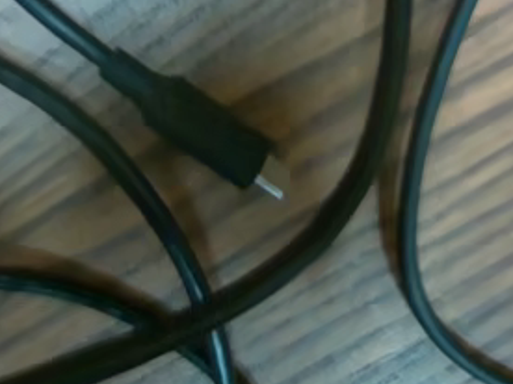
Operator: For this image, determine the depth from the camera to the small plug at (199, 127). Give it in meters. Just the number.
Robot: 0.115
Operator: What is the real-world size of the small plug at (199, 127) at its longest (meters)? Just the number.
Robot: 0.043
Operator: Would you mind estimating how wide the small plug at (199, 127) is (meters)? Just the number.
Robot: 0.011
